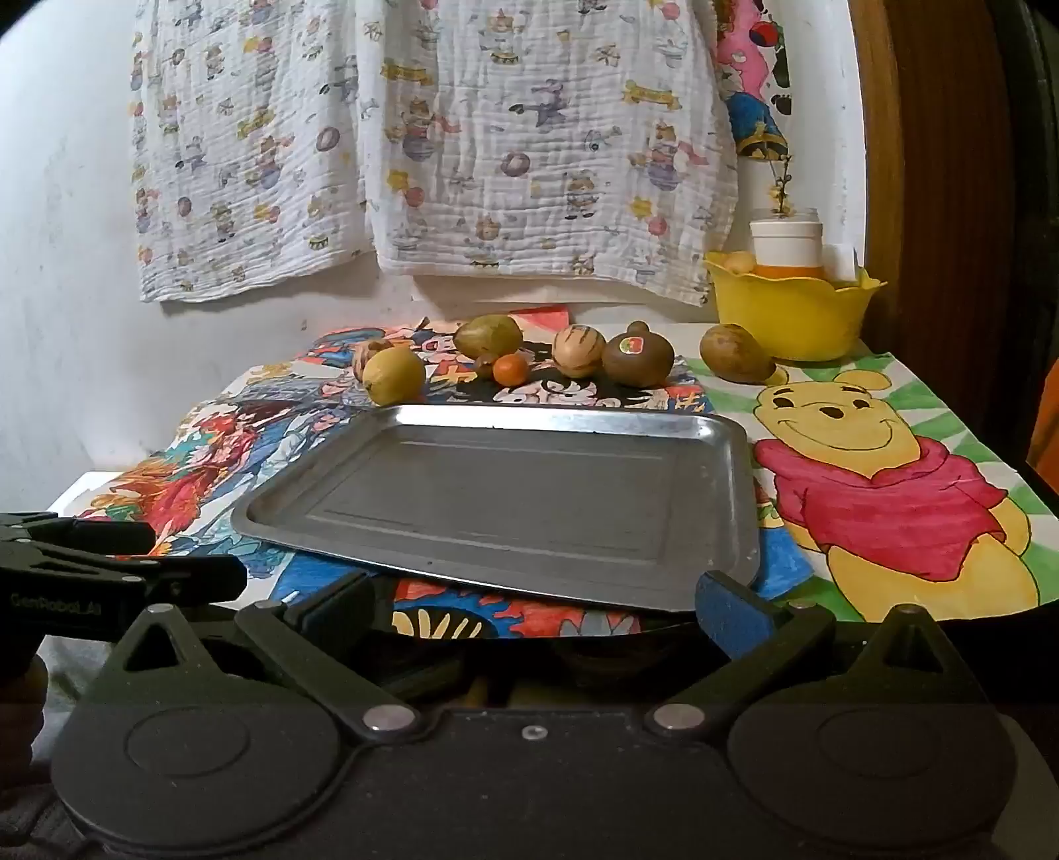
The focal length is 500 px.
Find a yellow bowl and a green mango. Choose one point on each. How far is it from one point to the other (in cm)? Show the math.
Yellow bowl: pixel (791, 311), depth ≈ 42.9 cm
Green mango: pixel (488, 336), depth ≈ 50.8 cm
Offset in the image plane ≈ 30.4 cm
Depth offset = 50.8 − 42.9 = 7.9 cm
Total distance = √(offset in the image plane² + depth offset²) = √(30.4² + 7.9²) = 31.4 cm
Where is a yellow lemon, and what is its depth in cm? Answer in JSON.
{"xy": [394, 376], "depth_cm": 42.2}
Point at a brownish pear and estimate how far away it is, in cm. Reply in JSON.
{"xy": [733, 352], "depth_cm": 42.7}
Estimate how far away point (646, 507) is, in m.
0.276
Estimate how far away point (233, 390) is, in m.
0.496
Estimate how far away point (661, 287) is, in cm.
58.8
